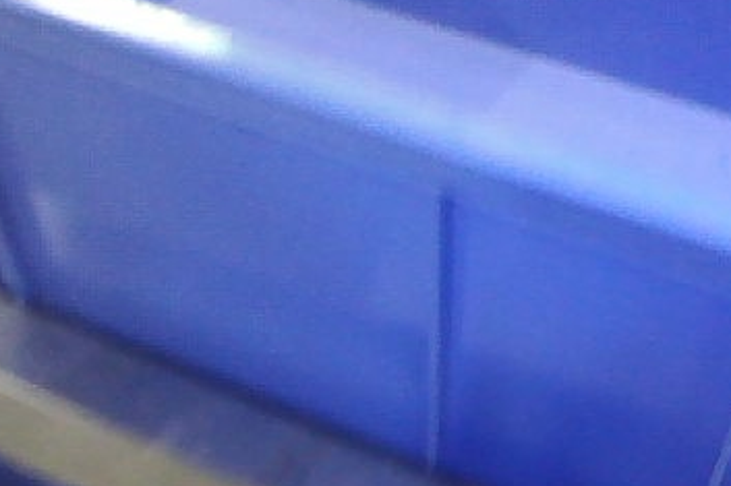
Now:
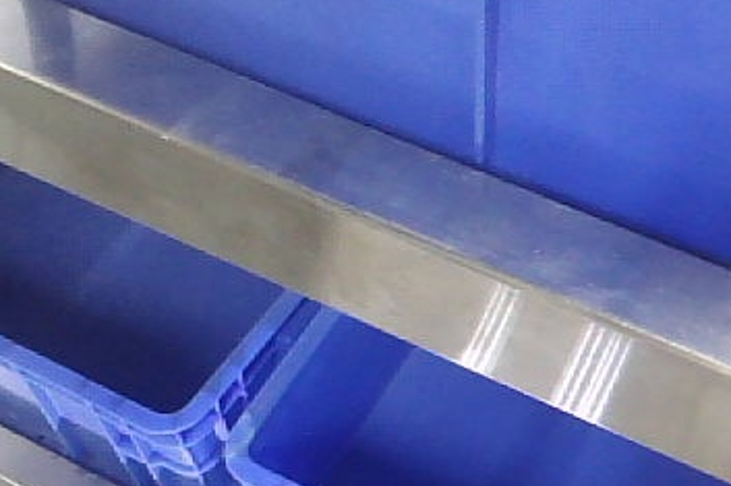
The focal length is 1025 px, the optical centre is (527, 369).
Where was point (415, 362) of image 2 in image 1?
out of view
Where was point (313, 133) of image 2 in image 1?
[282, 444]
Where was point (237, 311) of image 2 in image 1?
out of view
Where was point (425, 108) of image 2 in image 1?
[384, 422]
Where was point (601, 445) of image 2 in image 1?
out of view
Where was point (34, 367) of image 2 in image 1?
out of view
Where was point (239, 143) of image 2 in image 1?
[214, 456]
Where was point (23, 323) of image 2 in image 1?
out of view
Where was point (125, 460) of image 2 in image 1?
out of view
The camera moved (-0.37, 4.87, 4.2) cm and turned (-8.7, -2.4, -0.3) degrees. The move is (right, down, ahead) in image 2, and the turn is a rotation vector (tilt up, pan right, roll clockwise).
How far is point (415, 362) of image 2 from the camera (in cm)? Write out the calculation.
Match in image 1: out of view, so can't triangulate
Depth by eye ~ 88.3 cm
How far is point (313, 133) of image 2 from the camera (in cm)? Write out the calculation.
Match in image 1: (282, 444)
Lens distortion: small
With the camera's turn undone = (282, 444) rotated by (8.7, 2.4, 0.3) degrees = (327, 287)
Parallax in y = 287 - 133 = 154 px
Pixels from centre = 287 - 369 = -82 px
Depth = (focal length * move down - pixels from centre * move ahead) / parallax = (1025 * 4.87 - (-82) * 4.2) / 154 = (4991.75 - (-344.4)) / 154 = 5336.15 / 154 = 34.7 cm
